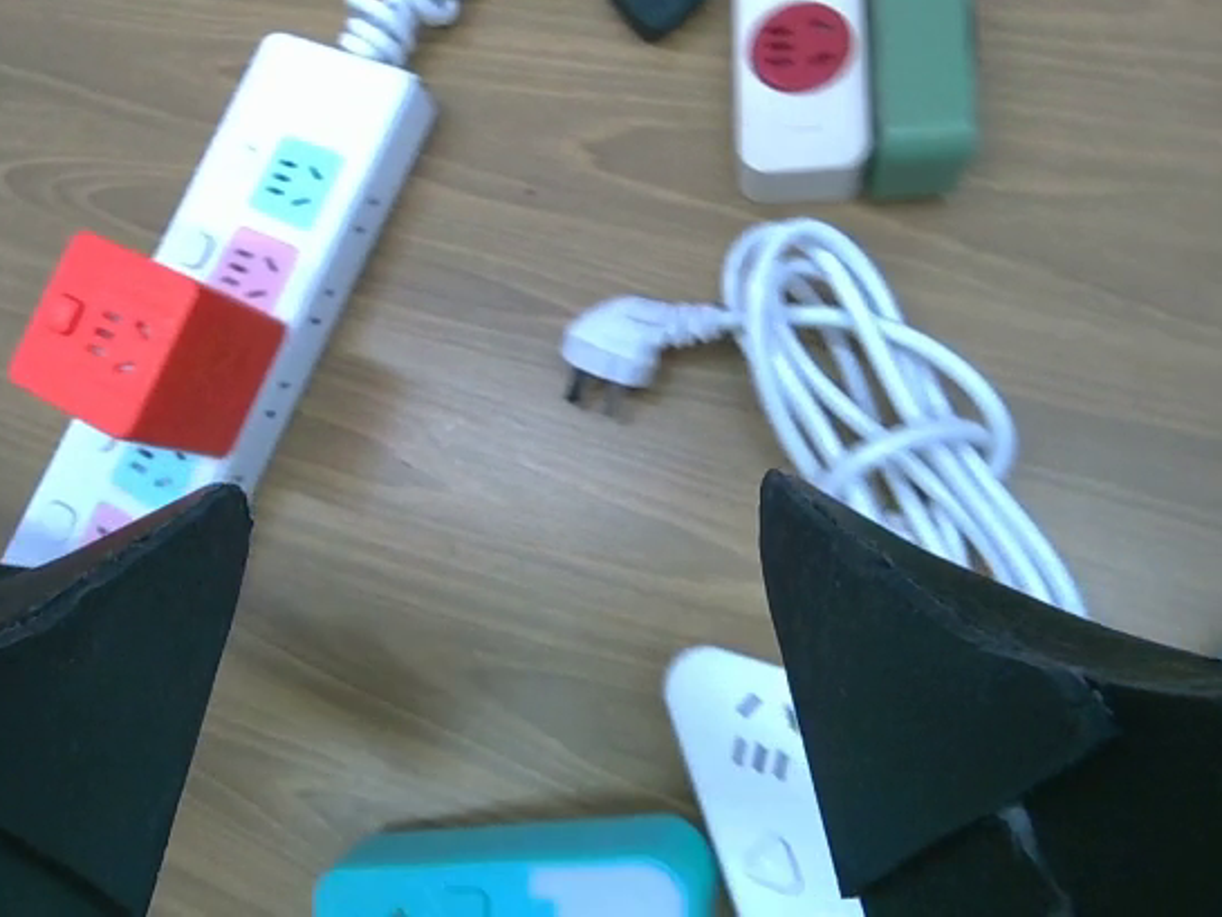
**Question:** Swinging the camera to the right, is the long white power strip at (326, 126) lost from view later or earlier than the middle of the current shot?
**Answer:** Earlier

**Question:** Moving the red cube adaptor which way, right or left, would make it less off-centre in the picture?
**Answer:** Right

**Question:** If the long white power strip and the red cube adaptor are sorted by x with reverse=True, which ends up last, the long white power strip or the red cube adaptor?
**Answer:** The red cube adaptor

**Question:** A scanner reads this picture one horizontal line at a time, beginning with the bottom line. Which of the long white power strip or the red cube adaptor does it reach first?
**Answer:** The red cube adaptor

